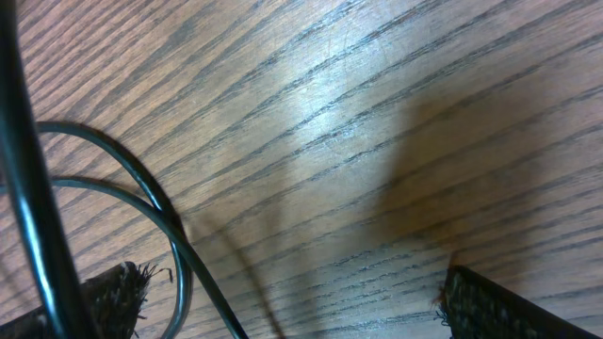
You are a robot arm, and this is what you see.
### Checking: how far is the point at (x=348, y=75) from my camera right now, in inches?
3.7 in

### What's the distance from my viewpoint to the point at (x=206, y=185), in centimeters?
11.6 cm

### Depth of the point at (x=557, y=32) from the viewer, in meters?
0.078 m

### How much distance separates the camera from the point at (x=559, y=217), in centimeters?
8.6 cm

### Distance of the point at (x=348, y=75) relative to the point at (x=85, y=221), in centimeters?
13.2 cm

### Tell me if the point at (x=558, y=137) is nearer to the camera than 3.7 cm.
no

